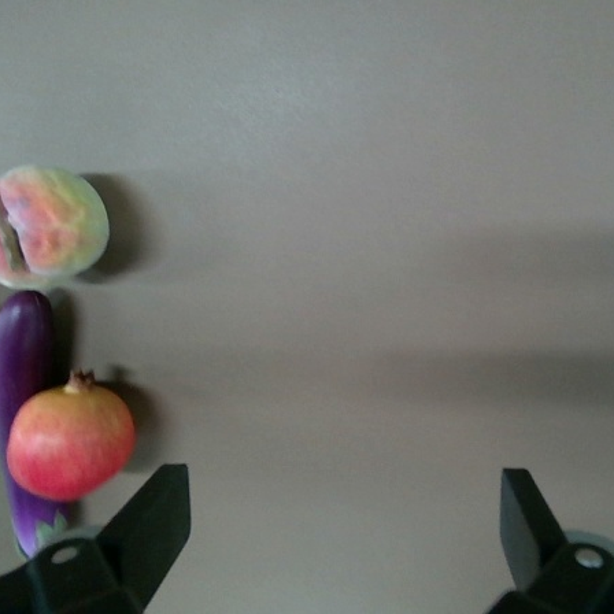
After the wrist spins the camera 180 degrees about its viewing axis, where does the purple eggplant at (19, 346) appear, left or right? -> right
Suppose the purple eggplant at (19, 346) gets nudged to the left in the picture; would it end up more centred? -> no
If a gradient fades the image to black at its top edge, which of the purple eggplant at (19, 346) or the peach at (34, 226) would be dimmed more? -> the peach
